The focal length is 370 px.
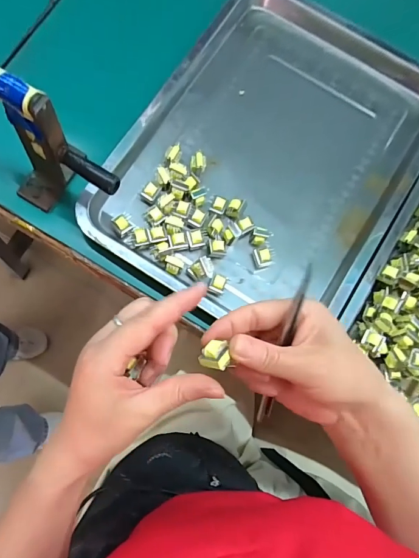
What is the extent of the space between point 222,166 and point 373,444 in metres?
0.333

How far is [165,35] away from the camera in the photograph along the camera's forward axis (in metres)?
0.683

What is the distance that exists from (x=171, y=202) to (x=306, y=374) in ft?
0.813

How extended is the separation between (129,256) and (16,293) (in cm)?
84.8

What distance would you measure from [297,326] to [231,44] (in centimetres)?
39.3

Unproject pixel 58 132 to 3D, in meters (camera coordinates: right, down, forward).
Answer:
(-0.134, -0.125, 0.334)

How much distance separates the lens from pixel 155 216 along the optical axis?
0.404m

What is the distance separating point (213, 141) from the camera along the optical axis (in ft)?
1.549

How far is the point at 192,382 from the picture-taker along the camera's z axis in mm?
228

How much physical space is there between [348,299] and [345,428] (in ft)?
0.539

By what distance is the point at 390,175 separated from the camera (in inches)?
18.90

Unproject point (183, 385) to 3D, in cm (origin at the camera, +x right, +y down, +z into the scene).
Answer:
(-1.7, 6.9, 22.8)

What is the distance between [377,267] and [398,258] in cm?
3.4

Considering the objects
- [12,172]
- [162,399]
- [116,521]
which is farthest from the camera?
[12,172]

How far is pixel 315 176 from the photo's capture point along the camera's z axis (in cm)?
47.7

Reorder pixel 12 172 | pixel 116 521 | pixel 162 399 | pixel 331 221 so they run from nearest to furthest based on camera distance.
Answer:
pixel 162 399 → pixel 116 521 → pixel 12 172 → pixel 331 221

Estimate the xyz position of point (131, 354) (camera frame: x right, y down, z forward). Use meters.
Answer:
(-0.049, 0.047, 0.220)

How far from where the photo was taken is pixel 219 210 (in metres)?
0.425

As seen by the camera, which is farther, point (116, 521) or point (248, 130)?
point (248, 130)

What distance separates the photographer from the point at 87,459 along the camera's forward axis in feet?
0.725

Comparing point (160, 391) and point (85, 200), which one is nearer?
point (160, 391)

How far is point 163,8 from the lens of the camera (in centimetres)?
66.3

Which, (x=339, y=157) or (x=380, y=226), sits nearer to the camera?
(x=380, y=226)
